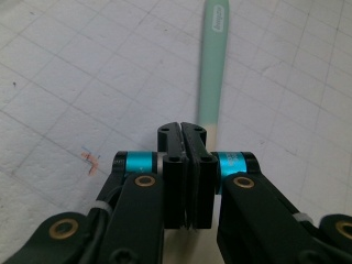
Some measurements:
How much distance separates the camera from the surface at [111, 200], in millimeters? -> 64
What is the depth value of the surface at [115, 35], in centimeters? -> 13.5
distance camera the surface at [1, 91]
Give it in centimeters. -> 10.6
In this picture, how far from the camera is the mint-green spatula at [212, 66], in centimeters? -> 13.9
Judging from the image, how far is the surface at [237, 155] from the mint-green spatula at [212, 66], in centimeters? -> 7.5
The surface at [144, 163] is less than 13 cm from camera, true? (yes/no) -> yes
